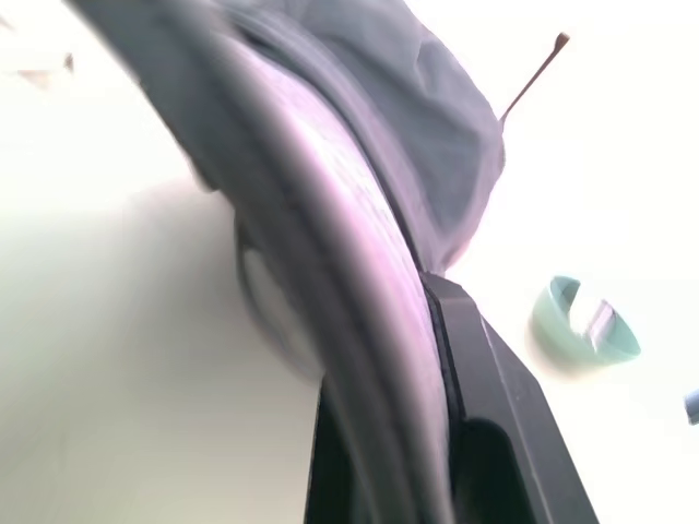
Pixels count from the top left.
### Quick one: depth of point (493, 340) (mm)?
Estimated at 70 mm.

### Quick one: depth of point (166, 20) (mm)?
Estimated at 69 mm.

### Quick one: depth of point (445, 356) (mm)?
Estimated at 67 mm.

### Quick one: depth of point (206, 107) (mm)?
Estimated at 66 mm.

